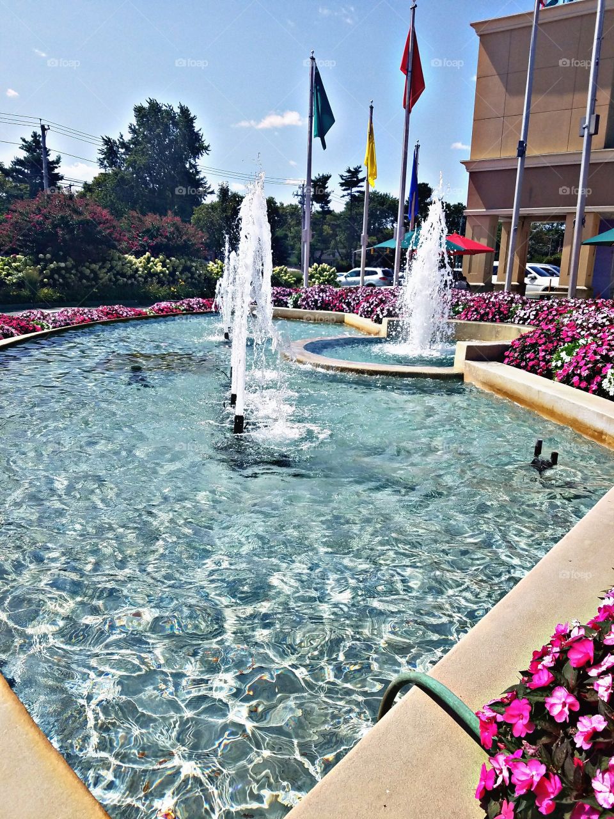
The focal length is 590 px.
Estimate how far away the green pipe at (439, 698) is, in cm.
206.2
